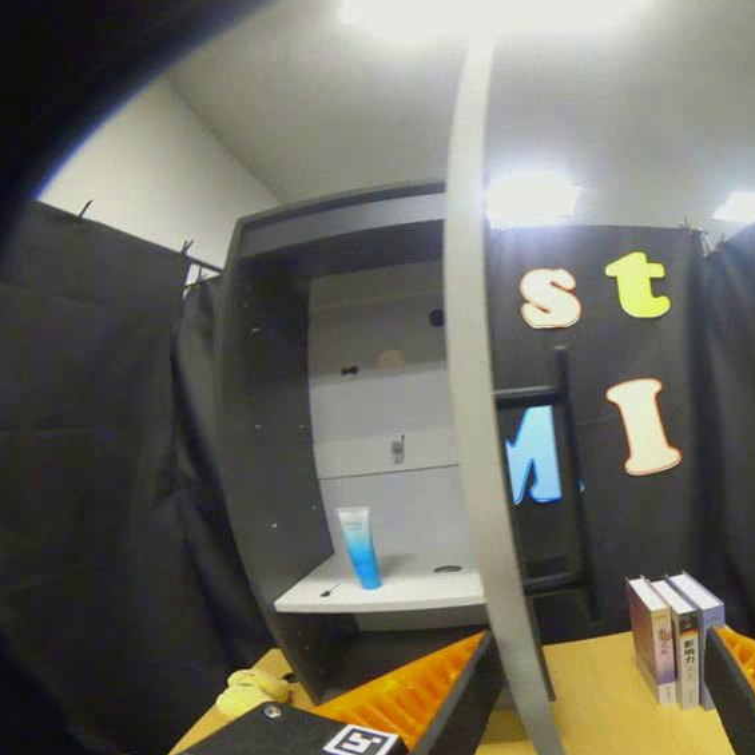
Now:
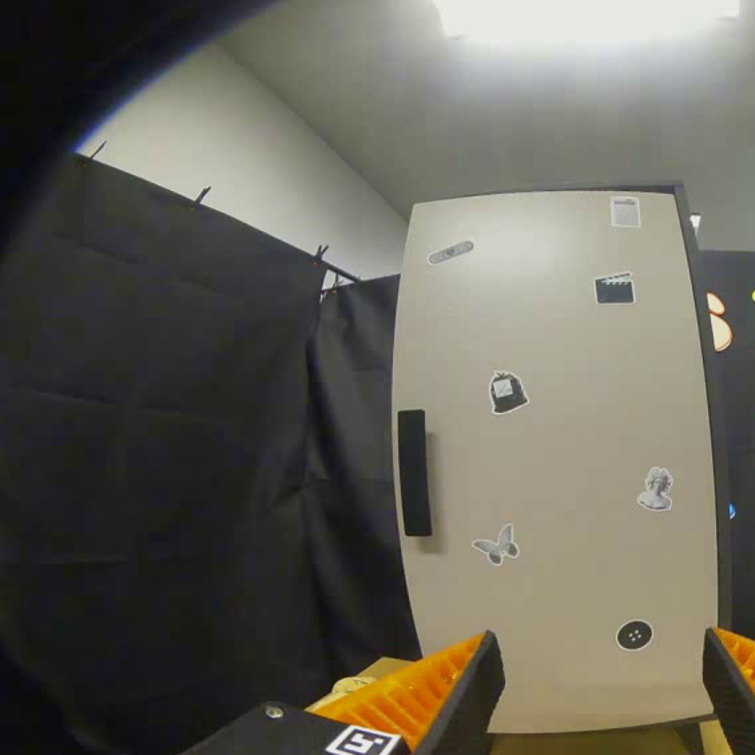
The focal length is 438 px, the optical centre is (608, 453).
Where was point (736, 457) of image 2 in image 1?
[582, 432]
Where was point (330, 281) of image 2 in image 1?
[194, 275]
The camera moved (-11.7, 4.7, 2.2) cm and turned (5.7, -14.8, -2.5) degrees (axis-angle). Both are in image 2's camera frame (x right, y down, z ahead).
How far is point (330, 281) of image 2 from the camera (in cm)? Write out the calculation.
Match in image 1: (194, 275)
Lens distortion: too large to triangulate
Depth: about 131.5 cm
